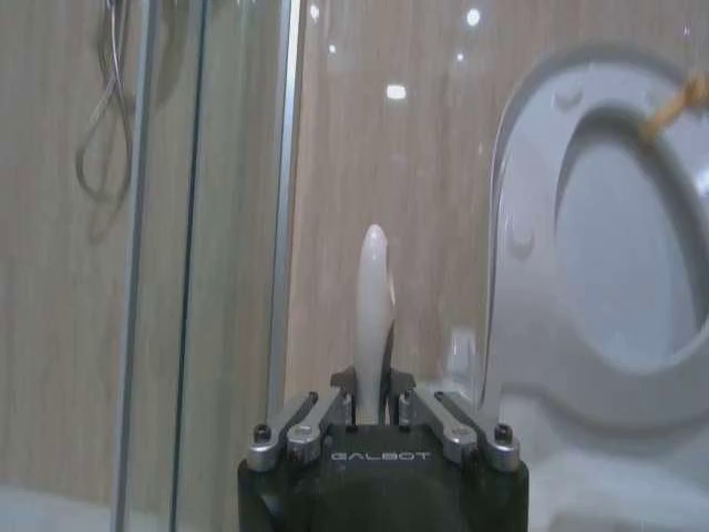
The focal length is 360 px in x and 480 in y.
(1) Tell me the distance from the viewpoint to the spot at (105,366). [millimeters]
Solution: 895 mm
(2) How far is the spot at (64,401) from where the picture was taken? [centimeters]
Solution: 87.9 cm
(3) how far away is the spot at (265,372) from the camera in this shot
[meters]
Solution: 0.823 m
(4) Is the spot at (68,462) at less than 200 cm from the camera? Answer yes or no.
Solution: yes
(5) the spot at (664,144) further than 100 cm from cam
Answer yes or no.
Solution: no
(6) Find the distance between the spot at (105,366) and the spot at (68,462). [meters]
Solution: 0.187 m
